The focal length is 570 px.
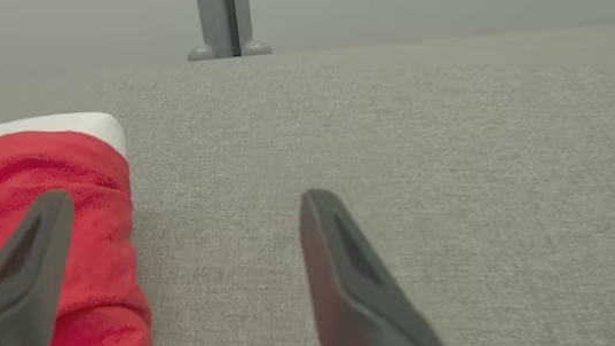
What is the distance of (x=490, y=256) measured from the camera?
0.750 feet

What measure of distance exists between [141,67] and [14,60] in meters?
0.438

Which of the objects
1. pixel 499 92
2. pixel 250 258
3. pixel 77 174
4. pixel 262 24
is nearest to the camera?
pixel 77 174

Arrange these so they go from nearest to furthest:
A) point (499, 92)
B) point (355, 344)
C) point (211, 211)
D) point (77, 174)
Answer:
1. point (355, 344)
2. point (77, 174)
3. point (211, 211)
4. point (499, 92)

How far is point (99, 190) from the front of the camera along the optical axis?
0.616ft

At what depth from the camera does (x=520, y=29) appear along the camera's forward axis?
0.729 m

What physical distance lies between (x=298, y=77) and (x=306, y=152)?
0.321 feet

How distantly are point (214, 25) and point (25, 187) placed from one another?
579 millimetres

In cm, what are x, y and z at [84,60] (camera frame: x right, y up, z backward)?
(-30.2, 15.5, -73.0)

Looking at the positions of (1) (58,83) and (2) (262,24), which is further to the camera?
(2) (262,24)

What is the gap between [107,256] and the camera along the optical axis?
0.178 m

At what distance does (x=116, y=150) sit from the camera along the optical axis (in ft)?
0.676

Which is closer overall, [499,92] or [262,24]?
[499,92]

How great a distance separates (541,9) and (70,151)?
0.655 m

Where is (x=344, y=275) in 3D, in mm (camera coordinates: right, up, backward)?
(5, -16, -89)

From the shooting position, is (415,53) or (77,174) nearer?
(77,174)

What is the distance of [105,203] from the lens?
190mm

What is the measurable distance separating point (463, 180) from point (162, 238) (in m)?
0.133

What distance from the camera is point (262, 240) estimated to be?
0.238 m

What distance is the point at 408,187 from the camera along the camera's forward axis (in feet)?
0.868

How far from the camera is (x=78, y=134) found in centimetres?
19.5

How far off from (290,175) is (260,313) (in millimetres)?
84

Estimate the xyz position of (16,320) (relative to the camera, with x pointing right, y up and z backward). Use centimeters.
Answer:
(-3.9, -2.0, -7.1)
